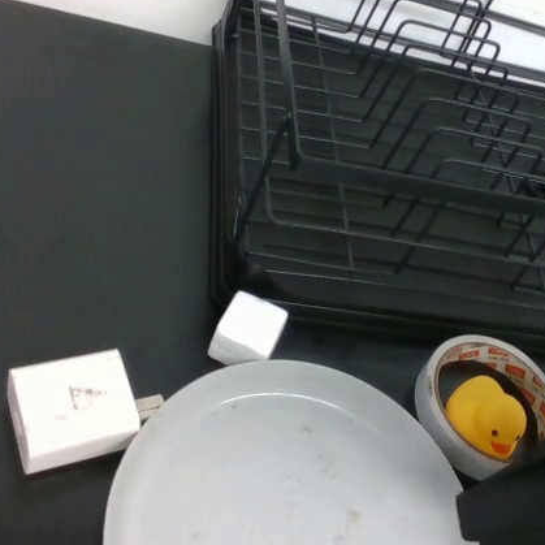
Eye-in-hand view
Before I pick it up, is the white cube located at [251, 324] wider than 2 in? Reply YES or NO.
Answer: NO
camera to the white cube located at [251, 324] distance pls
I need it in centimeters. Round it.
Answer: 45 cm
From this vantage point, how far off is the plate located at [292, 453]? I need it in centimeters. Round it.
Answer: 43 cm
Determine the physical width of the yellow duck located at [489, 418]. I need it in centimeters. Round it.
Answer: 5 cm
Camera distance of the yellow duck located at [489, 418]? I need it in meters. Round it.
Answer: 0.47 m
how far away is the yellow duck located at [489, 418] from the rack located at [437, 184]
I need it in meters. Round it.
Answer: 0.15 m
